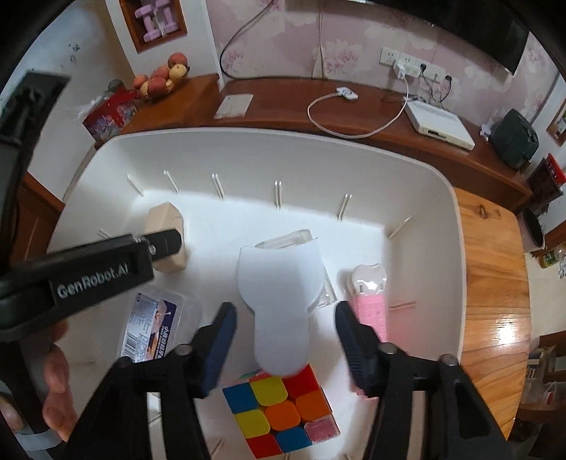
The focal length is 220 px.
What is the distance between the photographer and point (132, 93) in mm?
522

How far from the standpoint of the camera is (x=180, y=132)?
0.446 ft

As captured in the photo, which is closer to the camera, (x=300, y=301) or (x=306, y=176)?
(x=300, y=301)

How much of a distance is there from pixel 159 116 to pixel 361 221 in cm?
77.7

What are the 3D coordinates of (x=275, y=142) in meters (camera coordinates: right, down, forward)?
(-0.008, -0.072, 0.134)

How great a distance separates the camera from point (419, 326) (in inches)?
4.69

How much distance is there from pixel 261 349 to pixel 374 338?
0.05 metres

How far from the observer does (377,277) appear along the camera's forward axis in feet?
0.49

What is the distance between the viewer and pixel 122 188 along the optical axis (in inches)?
7.28

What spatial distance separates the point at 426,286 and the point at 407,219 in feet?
0.21

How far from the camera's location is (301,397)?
10.0cm

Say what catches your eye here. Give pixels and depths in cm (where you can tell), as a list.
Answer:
- clear plastic container (287,241)
- multicoloured puzzle cube (279,407): 9.8 cm
- large white plastic bin (442,198): 11.7 cm
- wooden worktop (495,269)
- long brown wooden sideboard (283,103): 70.1 cm
- white paper-like sheet (279,294): 11.9 cm

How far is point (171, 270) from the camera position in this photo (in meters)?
0.17

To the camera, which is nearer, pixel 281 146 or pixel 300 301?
pixel 300 301

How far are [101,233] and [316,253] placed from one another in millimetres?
216

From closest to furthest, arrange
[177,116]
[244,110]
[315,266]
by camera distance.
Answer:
1. [315,266]
2. [177,116]
3. [244,110]

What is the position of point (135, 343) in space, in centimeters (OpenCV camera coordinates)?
(-11.7, 7.2, 12.8)

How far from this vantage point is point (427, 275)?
0.412 ft
